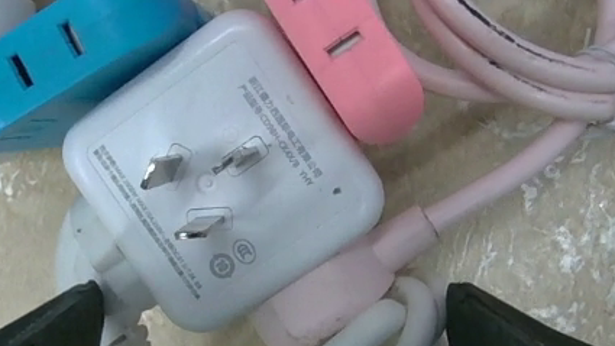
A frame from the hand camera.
Which side would I find the white plug at pixel (x=222, y=171) on relative to my fingers, left or right?
Left.
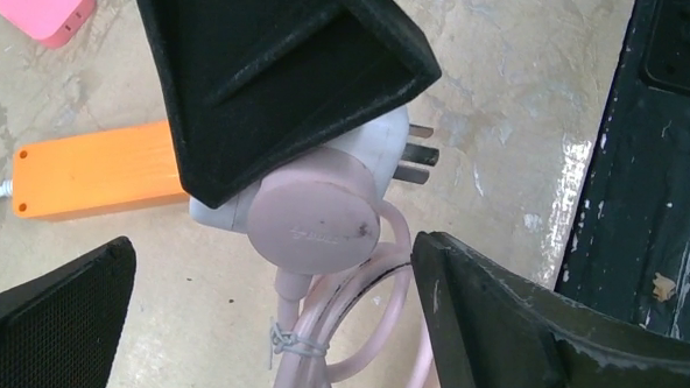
Which side would I find the orange plastic power strip at pixel (x=104, y=171) on relative to my fingers, left or right?
Left.
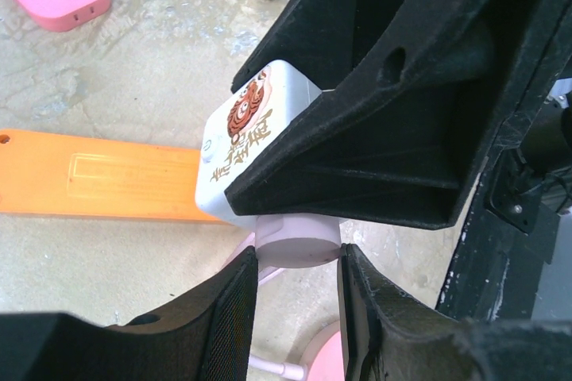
Which side would I find the orange plastic power strip at pixel (x=51, y=174) on relative to my fingers, left or right?
Left.
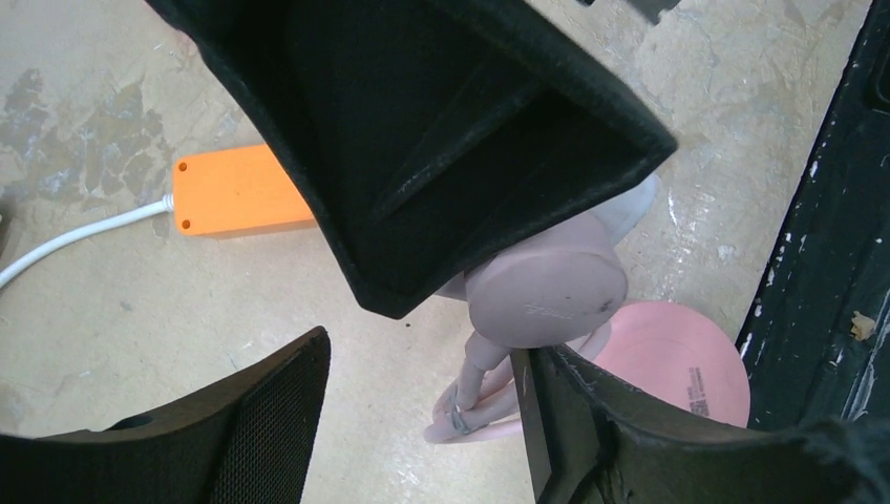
Which side would I find the orange plastic power strip at pixel (x=236, y=196) on relative to my fingers, left or right?
Left.
